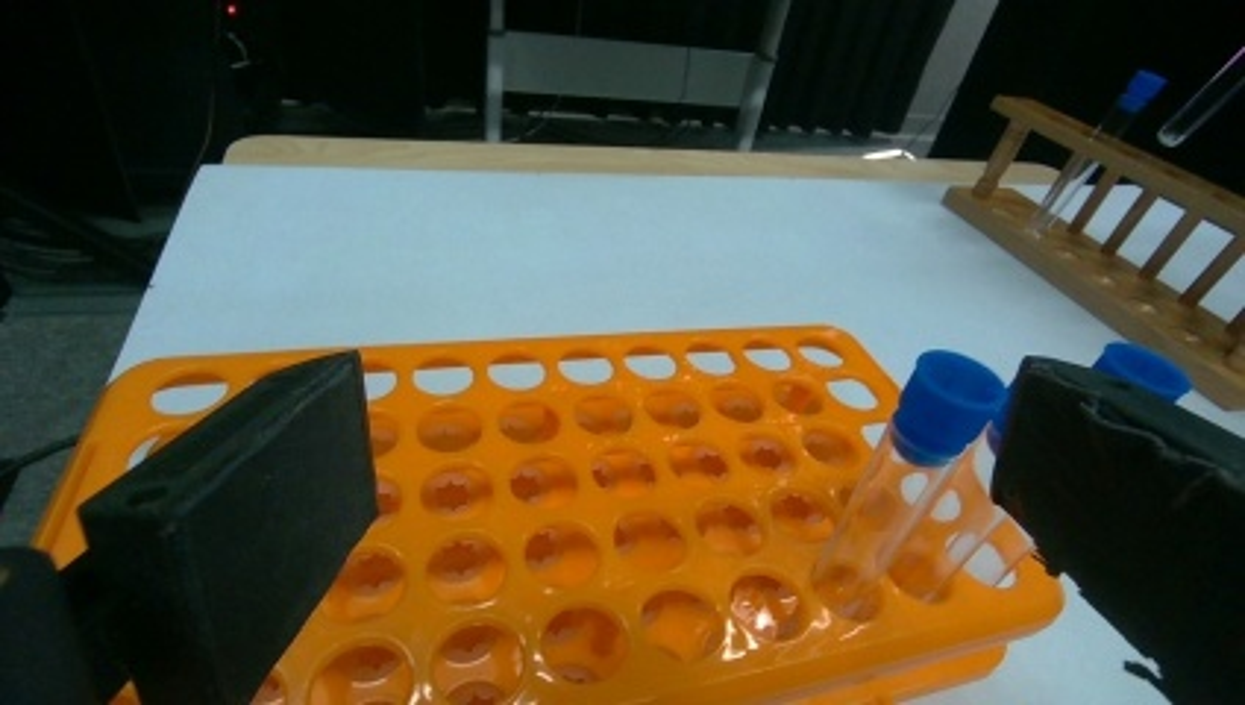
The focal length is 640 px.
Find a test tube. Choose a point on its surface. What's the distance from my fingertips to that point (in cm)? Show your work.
Where the fingertips would meet: at (676, 396), depth: about 11.4 cm
Test tube: at (952, 389), depth: about 11.6 cm
Ahead = object depth - fingertip depth = 11.6 - 11.4 = 0.2 cm
Right of the fingertips: about 5.1 cm
Down from the fingertips: about -0.1 cm
Straight-line distance = sqrt(ahead^2 + right^2 + down^2) = sqrt(0.2^2 + 5.1^2 + (-0.1)^2) = 5.1 cm
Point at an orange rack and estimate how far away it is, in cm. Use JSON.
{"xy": [615, 471], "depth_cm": 18.1}
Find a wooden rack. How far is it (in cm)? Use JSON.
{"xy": [1155, 315], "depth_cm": 38.6}
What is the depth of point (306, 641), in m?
0.128
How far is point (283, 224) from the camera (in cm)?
33.4
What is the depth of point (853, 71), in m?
2.437
